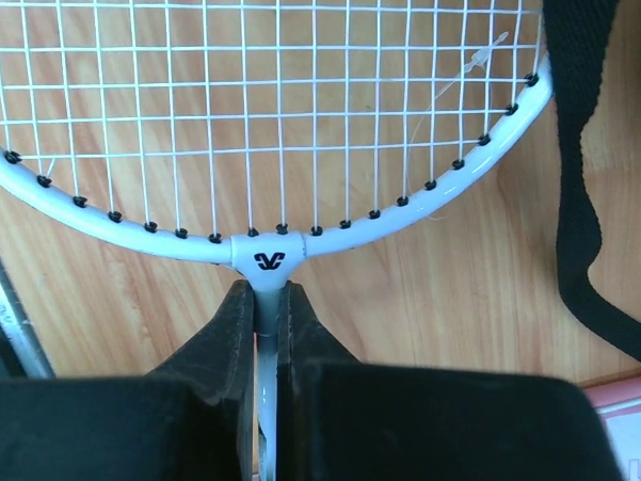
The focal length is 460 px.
Operator: Which one is less deep in the scene, pixel (467, 321) or pixel (342, 102)? Return JSON.
Robot: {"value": "pixel (342, 102)"}
Operator: Is pixel (195, 373) farther from the camera than pixel (464, 224), or is it the other way around? Return JSON.
Robot: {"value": "pixel (464, 224)"}
Operator: Depth of pixel (70, 286) from the viewer, in mm? Return JSON.
Robot: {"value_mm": 219}
Operator: distance camera pixel (269, 197)
[mm] Return JSON.
Robot: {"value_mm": 219}
